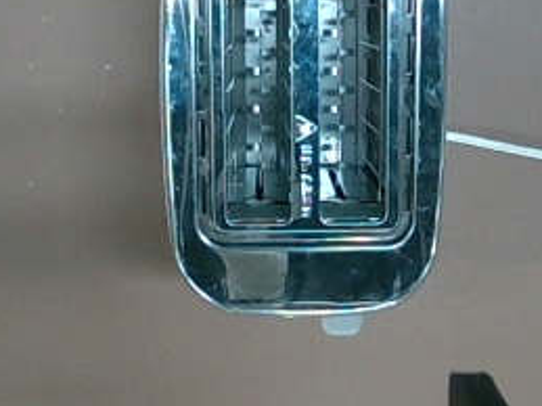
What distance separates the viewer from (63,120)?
2.017 ft

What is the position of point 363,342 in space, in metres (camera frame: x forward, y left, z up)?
(0.660, -0.073, -0.108)

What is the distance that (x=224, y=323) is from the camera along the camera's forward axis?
0.655m

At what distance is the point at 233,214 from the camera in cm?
46.0

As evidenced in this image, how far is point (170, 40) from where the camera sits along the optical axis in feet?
1.410

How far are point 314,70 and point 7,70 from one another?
28.2 centimetres

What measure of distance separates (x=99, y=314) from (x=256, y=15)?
12.33 inches

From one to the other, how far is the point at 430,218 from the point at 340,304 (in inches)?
2.75

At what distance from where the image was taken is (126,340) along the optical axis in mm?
658

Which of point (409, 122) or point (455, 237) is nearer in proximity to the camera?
point (409, 122)

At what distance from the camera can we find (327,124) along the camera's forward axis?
0.452 m

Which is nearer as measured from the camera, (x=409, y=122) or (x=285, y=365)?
(x=409, y=122)

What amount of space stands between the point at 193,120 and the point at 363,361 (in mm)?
302

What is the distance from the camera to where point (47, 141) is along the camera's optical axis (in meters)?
0.619

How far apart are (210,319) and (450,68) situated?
0.270 meters

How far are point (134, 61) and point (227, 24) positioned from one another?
7.37 inches

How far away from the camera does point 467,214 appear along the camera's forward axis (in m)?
0.634

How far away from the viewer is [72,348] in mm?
660

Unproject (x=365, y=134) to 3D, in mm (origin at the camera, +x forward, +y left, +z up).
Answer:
(462, -54, 39)

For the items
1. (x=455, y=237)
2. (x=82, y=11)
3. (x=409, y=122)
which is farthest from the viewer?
(x=455, y=237)

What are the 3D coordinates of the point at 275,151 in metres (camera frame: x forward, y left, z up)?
(0.463, -0.002, 0.030)

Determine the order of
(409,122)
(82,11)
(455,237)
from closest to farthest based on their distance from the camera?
(409,122) < (82,11) < (455,237)

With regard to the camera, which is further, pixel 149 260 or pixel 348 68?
pixel 149 260
